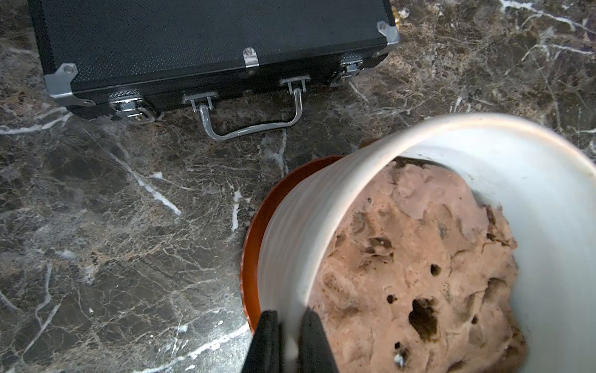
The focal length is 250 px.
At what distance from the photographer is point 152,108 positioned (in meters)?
0.223

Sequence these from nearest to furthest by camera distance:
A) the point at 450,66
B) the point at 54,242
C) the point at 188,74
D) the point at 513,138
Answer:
the point at 513,138 < the point at 188,74 < the point at 54,242 < the point at 450,66

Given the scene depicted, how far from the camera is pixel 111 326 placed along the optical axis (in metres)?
0.221

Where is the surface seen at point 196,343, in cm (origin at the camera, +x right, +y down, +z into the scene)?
(-9.9, 14.2, 23.8)

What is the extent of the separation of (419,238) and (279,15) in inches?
7.96

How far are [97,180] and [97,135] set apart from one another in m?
0.041

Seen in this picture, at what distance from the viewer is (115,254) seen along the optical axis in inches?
8.90

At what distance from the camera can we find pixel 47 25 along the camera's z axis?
0.171 metres

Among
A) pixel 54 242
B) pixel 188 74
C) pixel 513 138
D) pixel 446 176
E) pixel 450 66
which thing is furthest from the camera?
pixel 450 66

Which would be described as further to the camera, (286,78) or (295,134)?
(295,134)

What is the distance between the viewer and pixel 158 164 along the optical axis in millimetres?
240

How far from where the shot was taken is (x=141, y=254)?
0.758ft

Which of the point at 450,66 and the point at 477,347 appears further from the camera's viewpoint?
the point at 450,66

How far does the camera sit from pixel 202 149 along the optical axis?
25.1 centimetres

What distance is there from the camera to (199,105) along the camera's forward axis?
0.750 feet

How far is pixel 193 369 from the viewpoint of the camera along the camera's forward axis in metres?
0.236

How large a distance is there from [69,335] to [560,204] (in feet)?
1.206

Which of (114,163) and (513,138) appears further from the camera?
(114,163)

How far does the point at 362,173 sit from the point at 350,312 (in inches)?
3.32

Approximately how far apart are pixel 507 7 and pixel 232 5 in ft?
1.318

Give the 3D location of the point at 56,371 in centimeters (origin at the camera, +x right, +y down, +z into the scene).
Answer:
(-21.1, 15.1, 20.9)

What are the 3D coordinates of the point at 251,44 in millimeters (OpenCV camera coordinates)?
(-40, -113, 207)

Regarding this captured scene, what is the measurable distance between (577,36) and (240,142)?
53.9 centimetres
